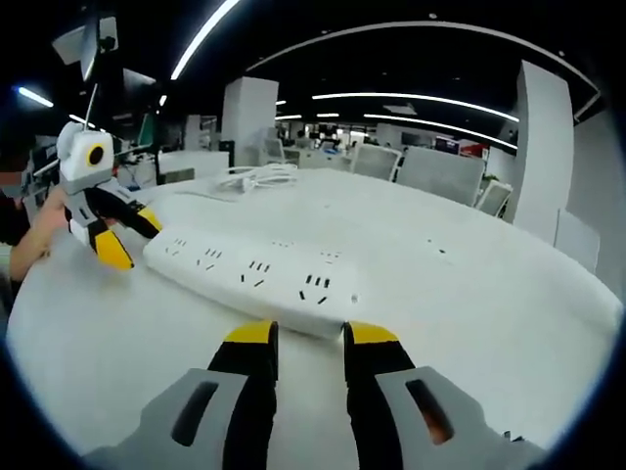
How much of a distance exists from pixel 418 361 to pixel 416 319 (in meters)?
0.043

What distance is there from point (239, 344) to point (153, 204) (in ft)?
1.445

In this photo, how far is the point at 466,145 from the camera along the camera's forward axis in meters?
3.392

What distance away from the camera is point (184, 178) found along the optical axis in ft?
5.628

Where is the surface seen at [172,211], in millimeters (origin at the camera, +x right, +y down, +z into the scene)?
(-262, -43, 326)

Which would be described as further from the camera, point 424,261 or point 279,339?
point 424,261

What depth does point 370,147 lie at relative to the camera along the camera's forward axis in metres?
1.590

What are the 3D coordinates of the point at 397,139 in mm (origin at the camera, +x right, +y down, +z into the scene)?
(2017, -2226, 4225)

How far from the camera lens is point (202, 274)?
146 millimetres

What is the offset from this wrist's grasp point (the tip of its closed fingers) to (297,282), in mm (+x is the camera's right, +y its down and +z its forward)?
(-22, -20, 21)

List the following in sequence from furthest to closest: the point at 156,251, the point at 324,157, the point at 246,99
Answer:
the point at 246,99
the point at 324,157
the point at 156,251

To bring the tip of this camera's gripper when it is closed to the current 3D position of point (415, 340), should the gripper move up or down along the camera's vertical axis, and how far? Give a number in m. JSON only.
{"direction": "down", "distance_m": 0.024}

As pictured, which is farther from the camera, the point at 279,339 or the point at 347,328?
the point at 279,339

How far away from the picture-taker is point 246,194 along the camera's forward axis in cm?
44.4

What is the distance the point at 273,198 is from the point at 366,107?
505.0 cm

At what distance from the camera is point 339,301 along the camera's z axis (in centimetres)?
13.9

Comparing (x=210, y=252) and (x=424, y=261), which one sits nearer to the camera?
(x=210, y=252)

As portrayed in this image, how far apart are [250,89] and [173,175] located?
3396 mm

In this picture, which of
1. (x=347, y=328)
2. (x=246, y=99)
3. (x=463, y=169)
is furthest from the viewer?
(x=246, y=99)

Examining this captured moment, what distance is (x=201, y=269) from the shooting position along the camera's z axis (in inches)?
5.87

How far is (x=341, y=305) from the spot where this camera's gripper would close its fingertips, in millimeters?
14

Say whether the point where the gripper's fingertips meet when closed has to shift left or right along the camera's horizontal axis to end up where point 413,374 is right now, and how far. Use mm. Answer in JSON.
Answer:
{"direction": "right", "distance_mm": 25}

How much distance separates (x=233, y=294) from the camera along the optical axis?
0.454ft

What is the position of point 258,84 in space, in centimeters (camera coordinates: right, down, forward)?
(-122.4, -343.9, 375.5)

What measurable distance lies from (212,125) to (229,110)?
823 millimetres

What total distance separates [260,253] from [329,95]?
17.672 feet

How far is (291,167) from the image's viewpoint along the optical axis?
568 millimetres
